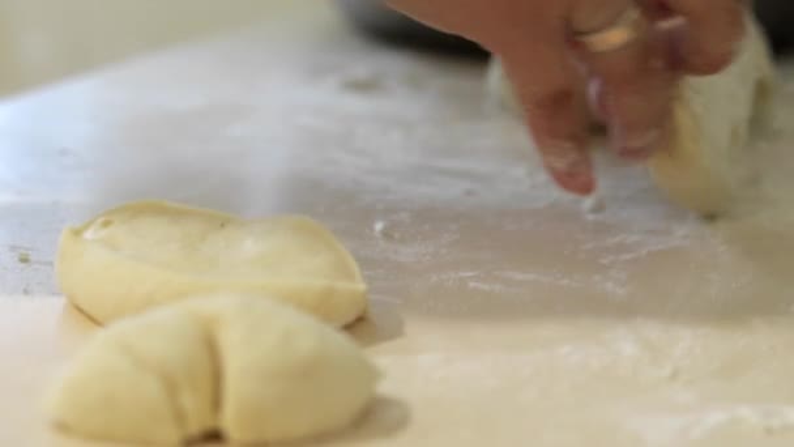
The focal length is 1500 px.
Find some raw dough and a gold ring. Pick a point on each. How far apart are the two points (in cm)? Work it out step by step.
Raw dough: pixel (205, 262), depth ~ 41.3 cm
Gold ring: pixel (614, 33), depth ~ 45.0 cm
Offset across the image ~ 13.6 cm
Depth offset = 45.0 - 41.3 = 3.7 cm
Straight-line distance = sqrt(offset across the image**2 + depth offset**2) = sqrt(13.6**2 + 3.7**2) = 14.1 cm
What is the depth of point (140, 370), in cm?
35.1
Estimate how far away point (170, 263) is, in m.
0.409
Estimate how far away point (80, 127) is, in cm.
59.6
